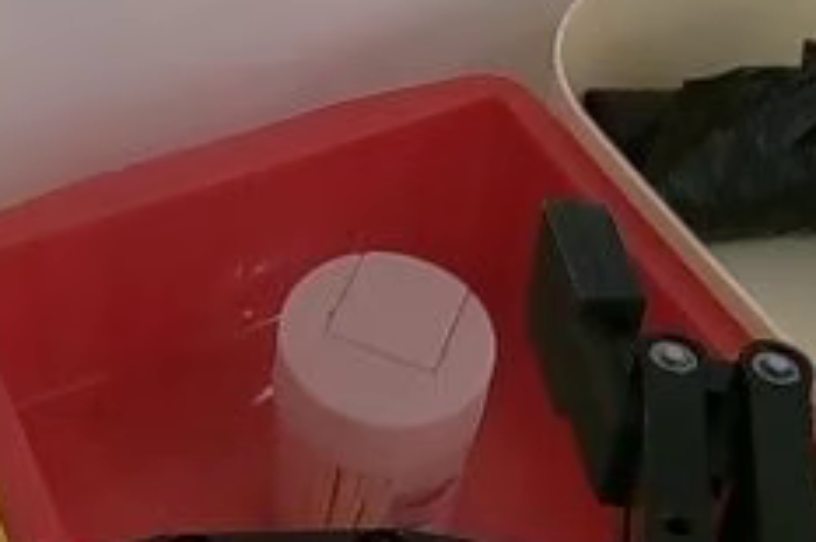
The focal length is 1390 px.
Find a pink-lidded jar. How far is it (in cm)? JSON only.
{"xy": [386, 351], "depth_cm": 31.9}
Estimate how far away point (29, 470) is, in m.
0.309
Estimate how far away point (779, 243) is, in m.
0.460
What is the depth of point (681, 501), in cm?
13.6
